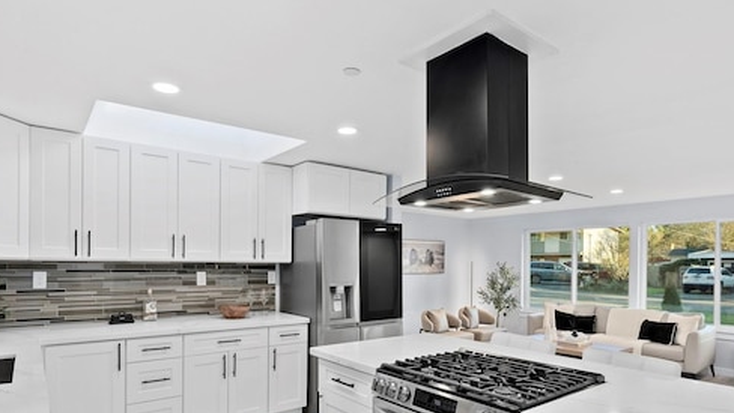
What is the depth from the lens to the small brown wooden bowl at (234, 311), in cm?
391.8
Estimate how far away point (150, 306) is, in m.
3.723
